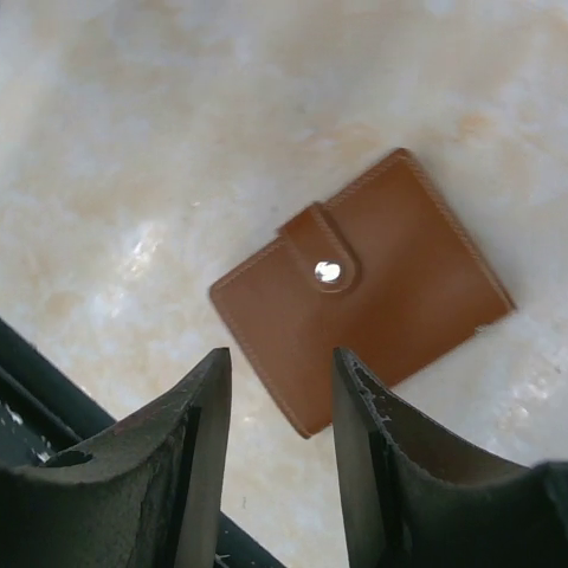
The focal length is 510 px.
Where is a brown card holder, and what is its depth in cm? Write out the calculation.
Position in the image: (369, 281)
Edge pixels: (250, 361), (461, 225)
Size in the image = √((461 - 250)² + (361 - 225)²) = 251 px
Real size ≈ 10.3 cm
Distance from the camera = focal length · real size / size in the image = 510 · 10.3 / 251 = 20.9 cm
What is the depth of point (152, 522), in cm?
6.1
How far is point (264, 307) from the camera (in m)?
0.217
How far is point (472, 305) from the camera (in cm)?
20.0
